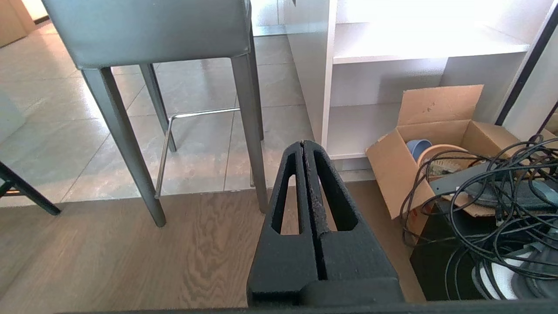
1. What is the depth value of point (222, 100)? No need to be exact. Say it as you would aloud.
one hundred fifty-nine centimetres
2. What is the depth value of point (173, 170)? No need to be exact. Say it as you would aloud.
one hundred fifteen centimetres
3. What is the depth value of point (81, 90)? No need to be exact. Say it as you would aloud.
one hundred seventy-six centimetres
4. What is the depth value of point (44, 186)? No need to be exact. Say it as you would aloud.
one hundred eleven centimetres
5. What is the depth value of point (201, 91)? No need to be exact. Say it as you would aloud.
one hundred sixty-eight centimetres
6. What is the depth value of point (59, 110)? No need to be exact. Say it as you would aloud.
one hundred fifty-eight centimetres
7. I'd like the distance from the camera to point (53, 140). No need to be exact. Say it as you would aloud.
one hundred thirty-five centimetres
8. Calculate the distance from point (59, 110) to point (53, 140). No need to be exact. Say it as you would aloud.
thirty-three centimetres
